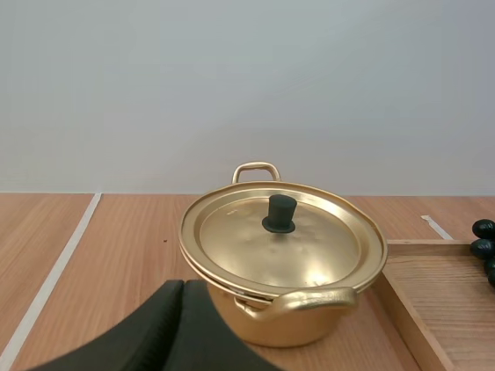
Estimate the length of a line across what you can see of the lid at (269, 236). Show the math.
Real size ~ 15.8 cm
Edges: (195, 201), (368, 284)
Size in the image = sqrt((368 - 195)**2 + (284 - 201)**2) = 192 px
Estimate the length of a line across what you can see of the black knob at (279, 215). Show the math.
Real size ~ 3.0 cm
Edges: (278, 232), (281, 194)
Size in the image = sqrt((281 - 278)**2 + (232 - 194)**2) = 38 px
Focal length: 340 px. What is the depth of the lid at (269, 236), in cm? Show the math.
Distance = focal length * real size / size in the image = 340 * 15.8 / 192 = 28.0 cm
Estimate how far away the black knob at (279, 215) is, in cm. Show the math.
Distance = focal length * real size / size in the image = 340 * 3.0 / 38 = 26.8 cm
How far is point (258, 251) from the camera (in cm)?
25.2
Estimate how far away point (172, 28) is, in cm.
38.2
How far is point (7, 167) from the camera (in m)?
0.462
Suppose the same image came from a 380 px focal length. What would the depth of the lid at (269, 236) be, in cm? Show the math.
Distance = focal length * real size / size in the image = 380 * 15.8 / 192 = 31.3 cm
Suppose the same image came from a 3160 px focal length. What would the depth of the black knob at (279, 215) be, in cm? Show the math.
Distance = focal length * real size / size in the image = 3160 * 3.0 / 38 = 249.5 cm
